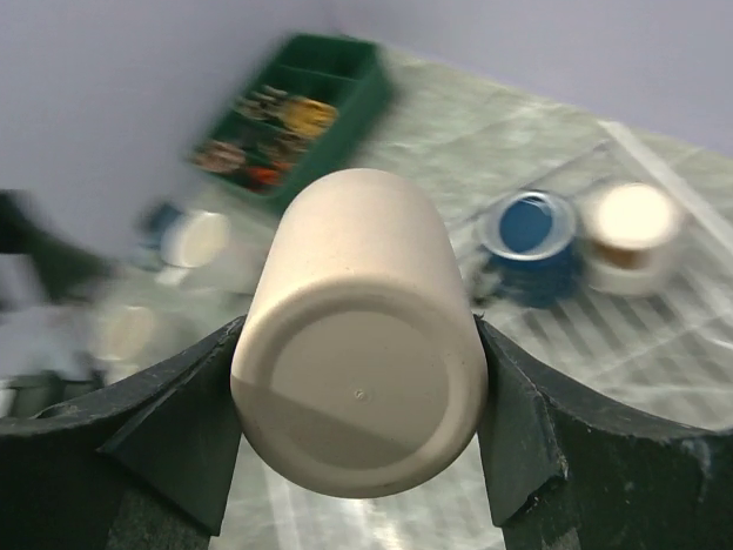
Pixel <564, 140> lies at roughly 22.9 inches from the camera.
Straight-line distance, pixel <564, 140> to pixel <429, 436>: 22.4 inches.
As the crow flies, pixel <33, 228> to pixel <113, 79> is 18.1 inches.
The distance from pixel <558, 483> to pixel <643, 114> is 23.3 inches.
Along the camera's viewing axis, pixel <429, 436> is 4.3 inches out.
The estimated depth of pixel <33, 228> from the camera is 14.2 inches.
